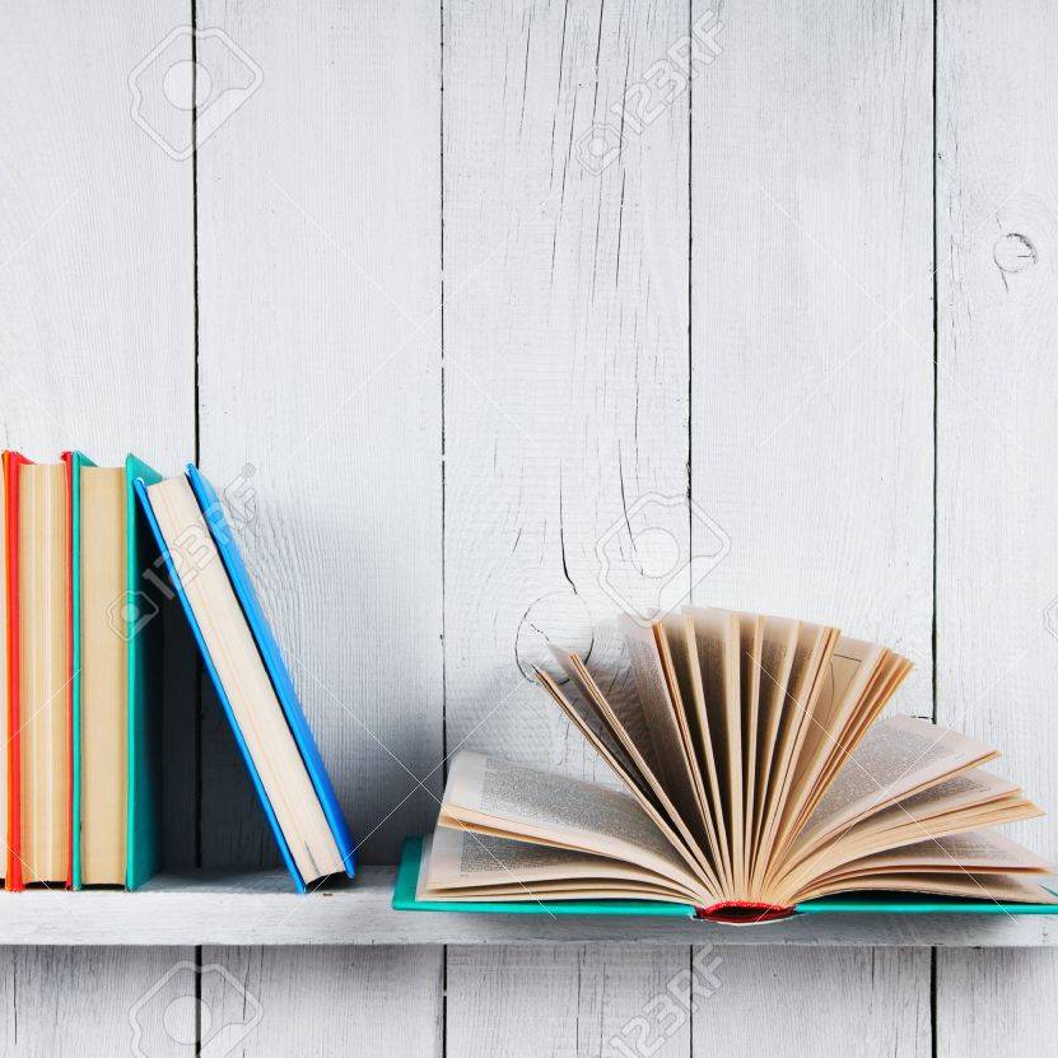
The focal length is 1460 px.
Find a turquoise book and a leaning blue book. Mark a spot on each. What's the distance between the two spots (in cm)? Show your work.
Turquoise book: at (735, 792), depth ≈ 63.0 cm
Leaning blue book: at (248, 677), depth ≈ 68.4 cm
Offset in the image plane ≈ 22.1 cm
Depth offset = 68.4 - 63.0 = 5.4 cm
Straight-line distance = sqrt(offset in the image plane^2 + depth offset^2) = sqrt(22.1^2 + 5.4^2) = 22.8 cm
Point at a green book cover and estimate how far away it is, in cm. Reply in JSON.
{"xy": [684, 910], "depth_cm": 62.9}
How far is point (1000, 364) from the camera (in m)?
0.799
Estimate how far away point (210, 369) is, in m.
0.805
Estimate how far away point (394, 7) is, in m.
0.809
